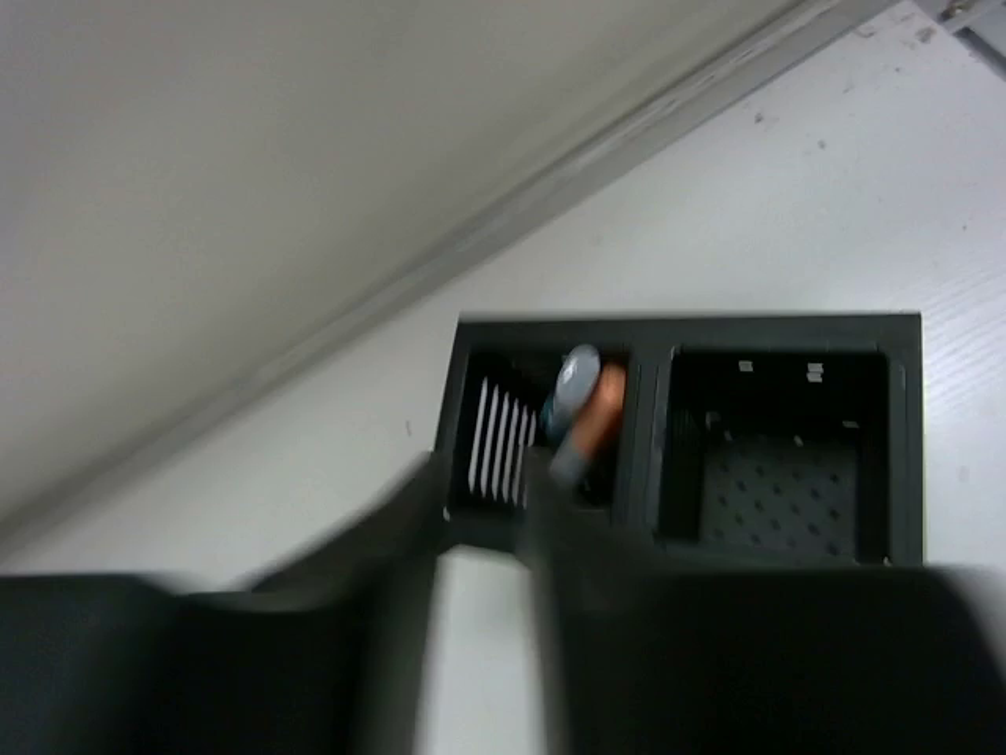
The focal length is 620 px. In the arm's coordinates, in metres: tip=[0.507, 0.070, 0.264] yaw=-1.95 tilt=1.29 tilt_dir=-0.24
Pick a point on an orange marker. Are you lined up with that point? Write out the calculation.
Orange marker: at (598, 411)
Where the gripper would land if lowered straight down: (676, 558)
Offset right in the image ≈ -0.006 m
Offset up in the image ≈ 0.052 m
Image right, in the arm's axes = (cos(yaw), sin(yaw)) = (cos(-1.95), sin(-1.95)) = (-0.370, -0.929)
Image up, in the arm's axes = (-sin(yaw), cos(yaw)) = (0.929, -0.370)
Move = offset right * image right + offset up * image up = -0.006 * (-0.370, -0.929) + 0.052 * (0.929, -0.370) = (0.051, -0.014) m
Goal = tip + move = (0.507, 0.070) + (0.051, -0.014) = (0.558, 0.056) m
Distance to move = sqrt(0.051^2 + (-0.014)^2) = 0.053 m
Lined up (within 0.02 m)? 0.053 >= 0.02, so no
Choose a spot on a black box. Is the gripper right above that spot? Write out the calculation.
Black box: at (755, 327)
Where the gripper would land if lowered straight down: (676, 558)
Offset right in the image ≈ 0.063 m
Offset up in the image ≈ 0.069 m
Image right, in the arm's axes = (cos(yaw), sin(yaw)) = (cos(-1.95), sin(-1.95)) = (-0.370, -0.929)
Image up, in the arm's axes = (-sin(yaw), cos(yaw)) = (0.929, -0.370)
Move = offset right * image right + offset up * image up = 0.063 * (-0.370, -0.929) + 0.069 * (0.929, -0.370) = (0.041, -0.084) m
Goal = tip + move = (0.507, 0.070) + (0.041, -0.084) = (0.548, -0.014) m
Distance to move = sqrt(0.041^2 + (-0.084)^2) = 0.093 m
Lined up (within 0.02 m)? 0.093 >= 0.02, so no
